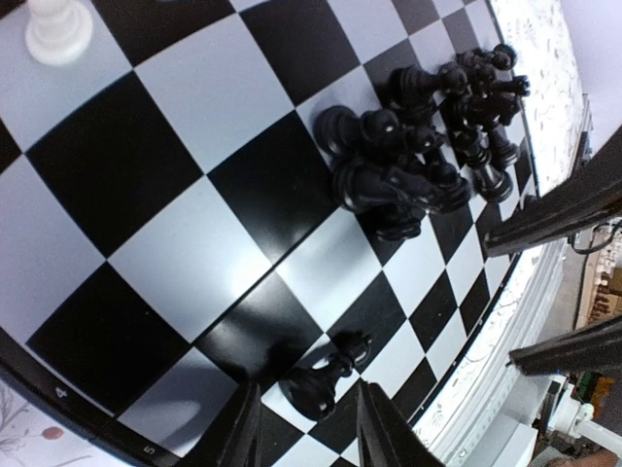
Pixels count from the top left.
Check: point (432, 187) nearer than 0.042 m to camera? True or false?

false

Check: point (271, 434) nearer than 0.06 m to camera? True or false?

false

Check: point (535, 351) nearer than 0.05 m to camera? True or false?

false

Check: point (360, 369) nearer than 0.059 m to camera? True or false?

false

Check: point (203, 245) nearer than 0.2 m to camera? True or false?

true

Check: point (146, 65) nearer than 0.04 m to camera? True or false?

false

